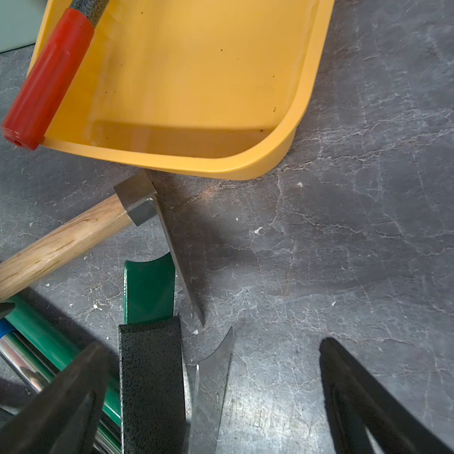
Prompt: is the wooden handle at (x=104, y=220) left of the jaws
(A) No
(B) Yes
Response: B

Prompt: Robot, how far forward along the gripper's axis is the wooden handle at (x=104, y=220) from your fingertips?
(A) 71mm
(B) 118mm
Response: B

